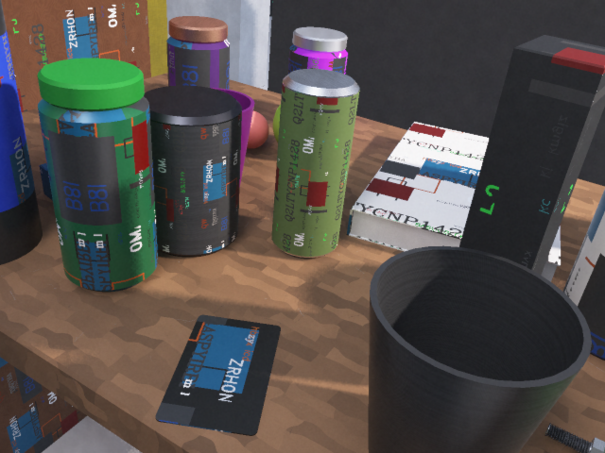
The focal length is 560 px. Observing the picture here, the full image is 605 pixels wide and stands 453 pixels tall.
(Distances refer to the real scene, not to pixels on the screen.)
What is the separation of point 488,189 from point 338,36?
0.407 meters

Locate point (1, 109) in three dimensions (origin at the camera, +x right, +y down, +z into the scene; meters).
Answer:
(-0.188, -0.073, 0.353)

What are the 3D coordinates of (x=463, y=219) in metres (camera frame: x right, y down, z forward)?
(0.131, -0.006, 0.454)

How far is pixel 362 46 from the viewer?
36.66 inches

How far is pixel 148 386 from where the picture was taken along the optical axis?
311 mm

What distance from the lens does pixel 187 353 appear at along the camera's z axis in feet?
1.095

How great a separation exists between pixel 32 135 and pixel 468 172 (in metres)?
0.442

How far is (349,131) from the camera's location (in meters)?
0.385

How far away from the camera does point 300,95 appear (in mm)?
365

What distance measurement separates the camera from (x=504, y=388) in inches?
7.84

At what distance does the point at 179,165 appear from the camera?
37.6 cm

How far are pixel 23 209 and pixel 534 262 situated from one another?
1.086ft

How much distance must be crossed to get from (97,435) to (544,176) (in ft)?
3.236

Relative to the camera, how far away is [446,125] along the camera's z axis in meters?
0.909

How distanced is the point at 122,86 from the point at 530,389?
0.831 feet

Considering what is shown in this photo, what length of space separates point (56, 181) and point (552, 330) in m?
0.282

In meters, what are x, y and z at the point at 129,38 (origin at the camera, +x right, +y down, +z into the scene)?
(-0.258, -0.280, 0.836)

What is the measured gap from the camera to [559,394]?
0.214 m
